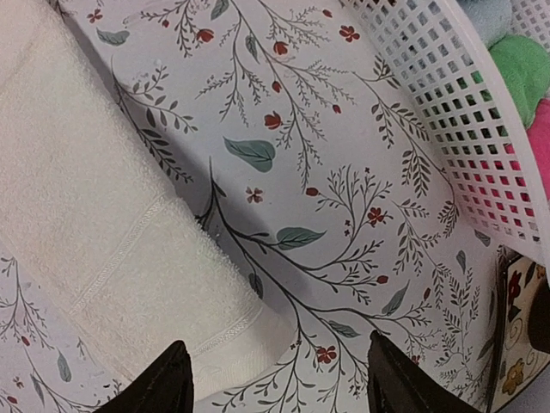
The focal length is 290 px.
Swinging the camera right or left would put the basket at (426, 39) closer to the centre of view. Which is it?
Right
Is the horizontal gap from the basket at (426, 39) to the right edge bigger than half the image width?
No
